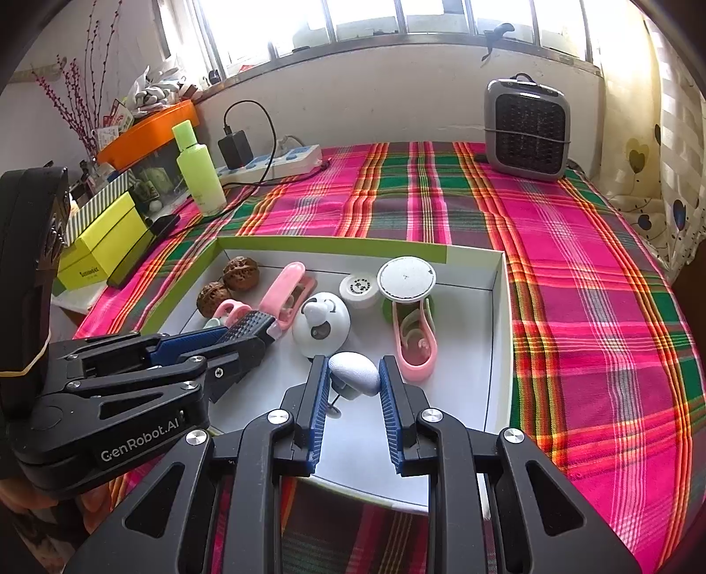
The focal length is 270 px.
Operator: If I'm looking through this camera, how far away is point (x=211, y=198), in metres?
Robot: approx. 0.35 m
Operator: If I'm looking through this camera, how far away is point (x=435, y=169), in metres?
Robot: approx. 0.32 m
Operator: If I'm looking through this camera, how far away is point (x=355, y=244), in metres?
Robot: approx. 0.19 m
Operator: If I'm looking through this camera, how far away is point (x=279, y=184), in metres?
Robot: approx. 0.36 m
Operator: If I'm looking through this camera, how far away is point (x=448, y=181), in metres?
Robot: approx. 0.30 m
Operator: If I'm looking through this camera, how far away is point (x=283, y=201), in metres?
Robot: approx. 0.32 m
